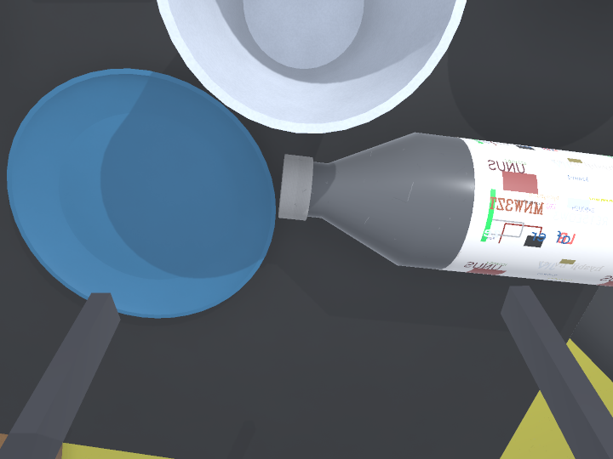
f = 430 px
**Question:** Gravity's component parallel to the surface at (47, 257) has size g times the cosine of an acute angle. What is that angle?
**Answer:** 58°

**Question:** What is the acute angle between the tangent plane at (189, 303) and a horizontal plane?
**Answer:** 28°

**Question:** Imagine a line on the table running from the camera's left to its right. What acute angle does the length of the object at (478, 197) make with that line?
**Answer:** 7°

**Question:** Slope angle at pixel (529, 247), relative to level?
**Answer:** 12°

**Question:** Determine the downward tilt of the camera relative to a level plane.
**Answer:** 68°

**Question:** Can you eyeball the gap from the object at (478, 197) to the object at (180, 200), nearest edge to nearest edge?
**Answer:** 8 mm

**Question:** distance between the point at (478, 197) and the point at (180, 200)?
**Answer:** 150 mm

